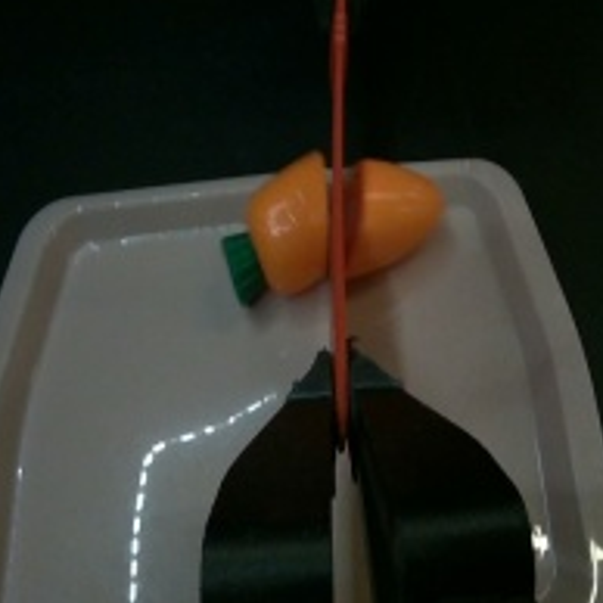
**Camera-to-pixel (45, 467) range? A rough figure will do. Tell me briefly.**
Approximately 7 in.

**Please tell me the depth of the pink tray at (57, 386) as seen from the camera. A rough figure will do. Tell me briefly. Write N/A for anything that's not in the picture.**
Maybe 8 in.

